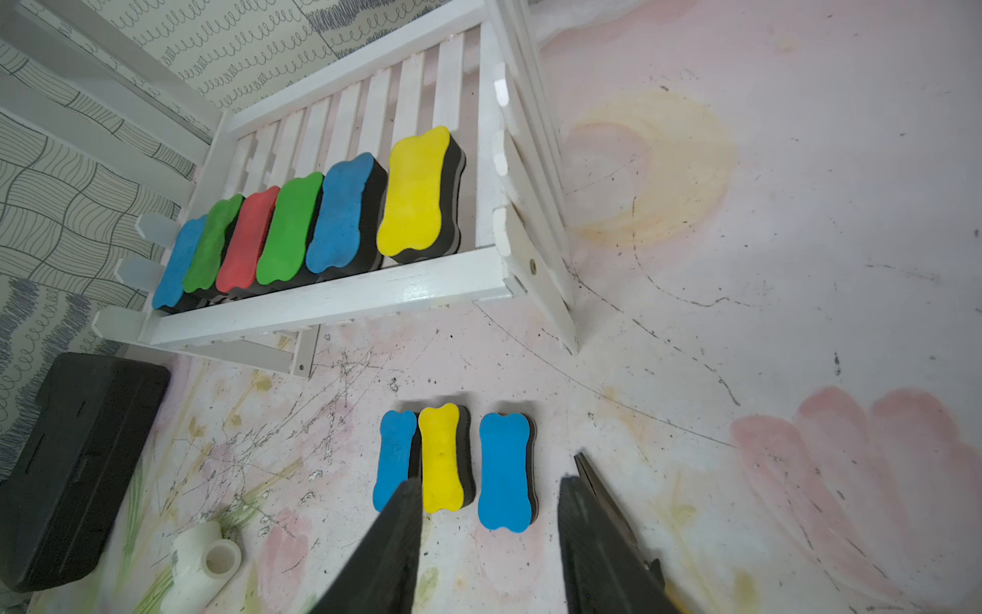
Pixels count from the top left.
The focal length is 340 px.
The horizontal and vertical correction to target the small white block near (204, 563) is 9.8 in to the left and 9.4 in down.
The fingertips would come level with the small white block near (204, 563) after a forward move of 4.2 in.
